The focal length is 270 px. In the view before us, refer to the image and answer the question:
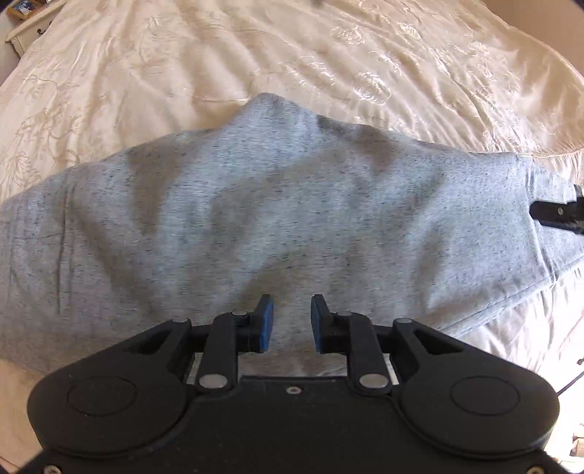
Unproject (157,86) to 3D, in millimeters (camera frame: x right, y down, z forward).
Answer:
(-135, -150, 208)

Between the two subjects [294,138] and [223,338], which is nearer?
[223,338]

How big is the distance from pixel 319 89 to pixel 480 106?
0.243m

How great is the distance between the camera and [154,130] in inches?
7.57

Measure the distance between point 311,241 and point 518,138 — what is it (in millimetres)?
351

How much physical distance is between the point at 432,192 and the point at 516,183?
0.473 feet

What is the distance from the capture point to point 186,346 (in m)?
0.081

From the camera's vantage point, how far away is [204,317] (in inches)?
6.07

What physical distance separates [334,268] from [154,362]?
127 mm

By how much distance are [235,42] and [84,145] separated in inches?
7.69

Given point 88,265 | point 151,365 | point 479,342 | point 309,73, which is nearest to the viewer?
point 151,365

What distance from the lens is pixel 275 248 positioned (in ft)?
0.557

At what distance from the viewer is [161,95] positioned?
0.205 meters

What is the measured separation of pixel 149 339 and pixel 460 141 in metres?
0.312

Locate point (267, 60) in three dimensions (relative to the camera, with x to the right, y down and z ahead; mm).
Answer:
(-30, -186, 236)

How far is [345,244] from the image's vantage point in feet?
0.581

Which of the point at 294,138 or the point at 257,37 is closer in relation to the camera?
the point at 294,138

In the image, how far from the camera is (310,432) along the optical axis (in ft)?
0.148

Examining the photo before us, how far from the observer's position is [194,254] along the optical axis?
0.534 feet

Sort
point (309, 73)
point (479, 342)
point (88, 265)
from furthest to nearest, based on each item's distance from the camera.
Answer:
point (309, 73), point (479, 342), point (88, 265)

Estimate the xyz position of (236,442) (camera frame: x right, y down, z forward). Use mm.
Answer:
(-12, 40, 42)

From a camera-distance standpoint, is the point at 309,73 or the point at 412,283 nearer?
the point at 412,283

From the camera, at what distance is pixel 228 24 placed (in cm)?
25.4
